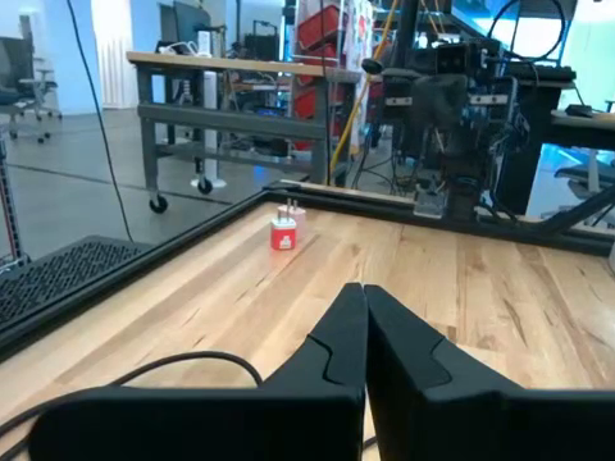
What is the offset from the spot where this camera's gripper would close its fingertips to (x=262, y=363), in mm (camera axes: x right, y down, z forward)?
(-56, 98, 261)

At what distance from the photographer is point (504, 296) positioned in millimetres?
497

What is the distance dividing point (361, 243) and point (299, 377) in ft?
1.877

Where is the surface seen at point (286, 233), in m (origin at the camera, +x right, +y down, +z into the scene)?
(-0.028, 0.005, 0.574)

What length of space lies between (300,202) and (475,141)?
31.5cm

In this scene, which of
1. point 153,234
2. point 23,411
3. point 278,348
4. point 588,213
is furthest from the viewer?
point 153,234

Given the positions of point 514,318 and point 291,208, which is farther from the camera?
point 291,208

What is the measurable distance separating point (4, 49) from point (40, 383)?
4.261 metres

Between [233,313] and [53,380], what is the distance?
0.167 m

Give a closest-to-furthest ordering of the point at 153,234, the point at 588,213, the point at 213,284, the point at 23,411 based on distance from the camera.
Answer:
the point at 23,411 → the point at 213,284 → the point at 588,213 → the point at 153,234

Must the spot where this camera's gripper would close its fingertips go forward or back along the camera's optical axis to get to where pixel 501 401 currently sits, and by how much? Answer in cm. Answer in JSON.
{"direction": "back", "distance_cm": 7.0}

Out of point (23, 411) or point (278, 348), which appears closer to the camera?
point (23, 411)

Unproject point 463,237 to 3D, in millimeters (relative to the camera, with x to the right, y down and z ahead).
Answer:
(258, 12, 674)

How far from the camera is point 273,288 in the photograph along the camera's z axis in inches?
19.41

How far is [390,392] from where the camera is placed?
0.076 meters

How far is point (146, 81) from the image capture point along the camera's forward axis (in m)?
2.433

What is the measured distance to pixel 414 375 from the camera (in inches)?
2.45

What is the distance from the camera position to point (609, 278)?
560 mm

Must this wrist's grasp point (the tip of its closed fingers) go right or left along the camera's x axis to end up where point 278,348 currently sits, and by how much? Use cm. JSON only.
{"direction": "left", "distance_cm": 4.3}

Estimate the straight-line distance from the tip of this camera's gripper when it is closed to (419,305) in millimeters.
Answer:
385

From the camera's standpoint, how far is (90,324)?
0.408m

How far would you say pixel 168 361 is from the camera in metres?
0.359

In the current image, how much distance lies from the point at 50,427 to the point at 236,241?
584 mm

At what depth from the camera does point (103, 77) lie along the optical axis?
13.578ft

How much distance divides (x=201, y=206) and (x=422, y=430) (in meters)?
2.628

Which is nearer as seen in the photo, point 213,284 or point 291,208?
point 213,284

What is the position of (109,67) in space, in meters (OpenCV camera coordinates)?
(-1.919, -1.586, 4.116)
